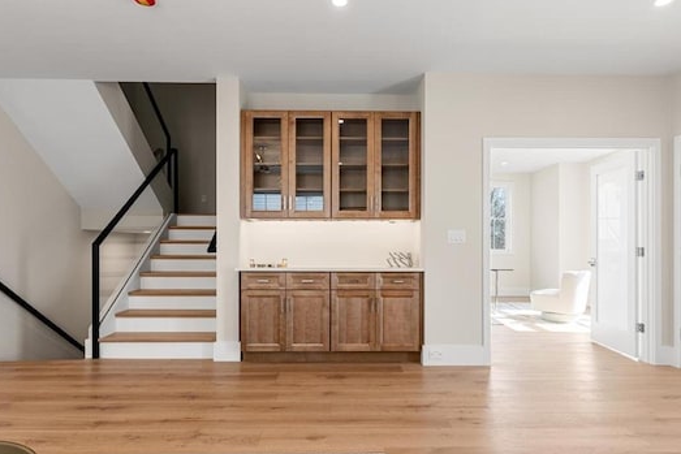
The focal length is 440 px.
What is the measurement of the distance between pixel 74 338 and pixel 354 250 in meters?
4.00

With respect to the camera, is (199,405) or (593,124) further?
(593,124)

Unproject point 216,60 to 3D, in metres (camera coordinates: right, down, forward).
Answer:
(-1.11, -1.50, 4.03)

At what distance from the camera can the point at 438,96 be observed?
14.2 ft

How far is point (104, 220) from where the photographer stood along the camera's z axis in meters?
6.19

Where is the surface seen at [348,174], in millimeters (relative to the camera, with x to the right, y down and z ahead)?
(83, -542, 4625)

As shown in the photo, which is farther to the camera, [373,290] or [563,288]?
[563,288]

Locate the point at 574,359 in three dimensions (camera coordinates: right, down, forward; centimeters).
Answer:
(238, 135, 443)

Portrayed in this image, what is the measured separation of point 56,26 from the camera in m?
3.39

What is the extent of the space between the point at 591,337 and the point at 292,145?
13.7ft

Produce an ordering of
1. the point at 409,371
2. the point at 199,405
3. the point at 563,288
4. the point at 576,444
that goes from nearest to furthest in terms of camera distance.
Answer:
the point at 576,444
the point at 199,405
the point at 409,371
the point at 563,288

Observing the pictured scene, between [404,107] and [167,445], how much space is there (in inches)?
154

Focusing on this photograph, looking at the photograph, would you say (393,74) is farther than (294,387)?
Yes

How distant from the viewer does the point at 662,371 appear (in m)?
4.01

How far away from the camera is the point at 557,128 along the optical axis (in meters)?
4.34

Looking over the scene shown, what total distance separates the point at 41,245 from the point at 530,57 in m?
5.71

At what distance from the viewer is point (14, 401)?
10.8 ft

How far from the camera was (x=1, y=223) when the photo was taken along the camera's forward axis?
4.73 m

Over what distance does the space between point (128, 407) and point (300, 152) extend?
275 cm

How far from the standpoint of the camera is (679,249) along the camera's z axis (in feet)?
13.7

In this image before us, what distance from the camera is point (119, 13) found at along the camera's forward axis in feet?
10.5

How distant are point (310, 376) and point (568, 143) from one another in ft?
10.9

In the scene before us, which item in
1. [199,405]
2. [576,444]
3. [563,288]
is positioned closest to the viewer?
[576,444]
